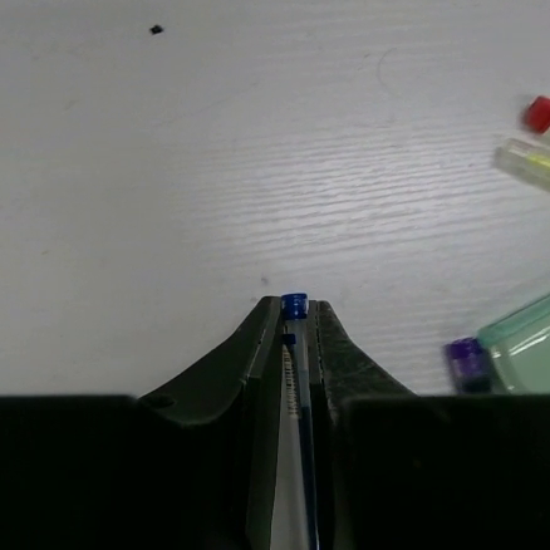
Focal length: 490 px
Question: Suppose the frame were flipped horizontally; would the blue pen at (293, 304) then be rightward of the yellow pen at (528, 160)?
Answer: yes

Question: If the image centre were the origin and the x-axis pointed left, would the yellow pen at (528, 160)'s x value be negative or positive?
Answer: negative

